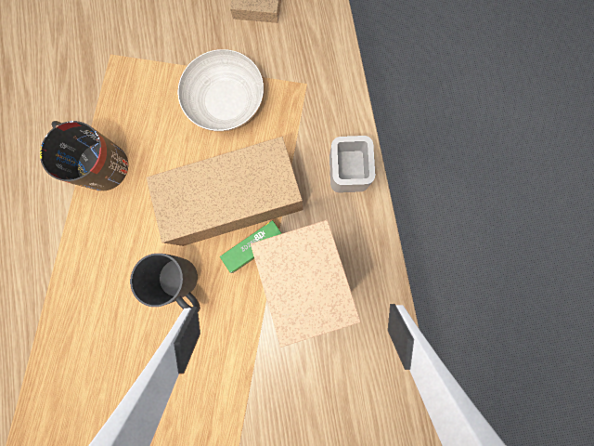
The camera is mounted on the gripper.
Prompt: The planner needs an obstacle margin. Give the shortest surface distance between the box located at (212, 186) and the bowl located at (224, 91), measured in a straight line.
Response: approx. 2.2 inches

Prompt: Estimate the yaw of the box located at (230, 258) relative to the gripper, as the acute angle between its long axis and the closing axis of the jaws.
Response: approx. 34°

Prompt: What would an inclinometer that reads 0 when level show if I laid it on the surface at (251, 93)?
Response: approx. 32°

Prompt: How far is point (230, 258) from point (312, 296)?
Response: approx. 8.6 inches

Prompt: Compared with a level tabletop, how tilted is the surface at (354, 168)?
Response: approx. 0°

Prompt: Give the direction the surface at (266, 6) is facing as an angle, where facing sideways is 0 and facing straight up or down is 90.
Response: approx. 88°

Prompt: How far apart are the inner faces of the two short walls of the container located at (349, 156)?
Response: approx. 2.4 inches

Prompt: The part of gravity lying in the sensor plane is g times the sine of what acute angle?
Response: approx. 8°

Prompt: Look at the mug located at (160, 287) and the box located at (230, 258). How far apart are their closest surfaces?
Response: approx. 1.9 inches

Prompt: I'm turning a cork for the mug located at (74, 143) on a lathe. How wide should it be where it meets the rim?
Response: approx. 3.6 inches

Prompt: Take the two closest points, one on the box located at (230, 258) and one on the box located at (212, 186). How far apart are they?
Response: approx. 0.2 inches

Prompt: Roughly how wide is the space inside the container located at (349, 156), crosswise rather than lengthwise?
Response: approx. 1.9 inches

